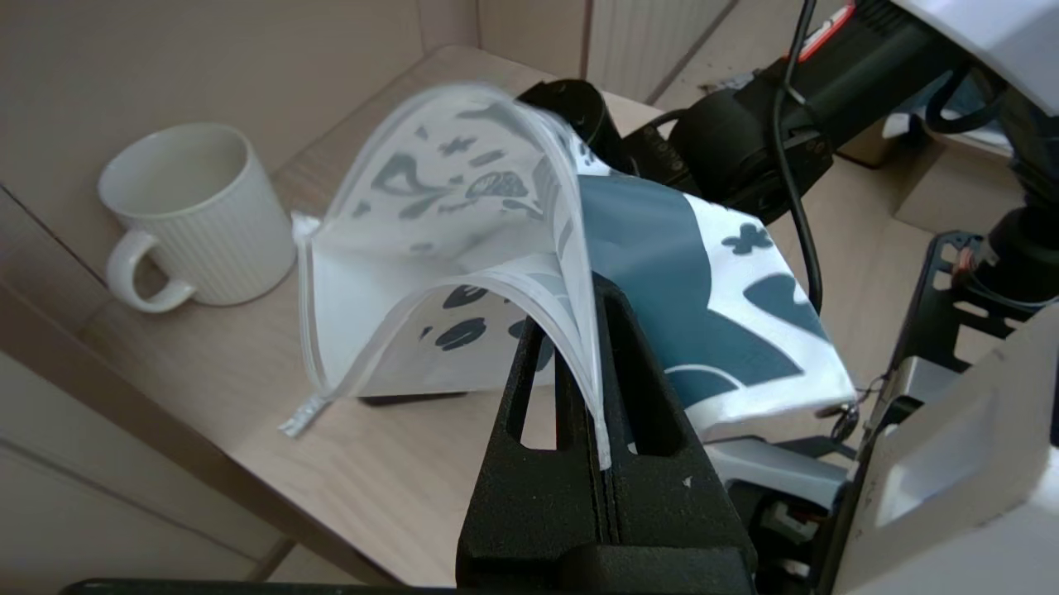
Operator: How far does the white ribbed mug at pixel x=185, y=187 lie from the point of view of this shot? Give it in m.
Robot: 0.407 meters
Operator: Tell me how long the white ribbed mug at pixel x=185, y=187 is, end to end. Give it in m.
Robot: 0.130 meters
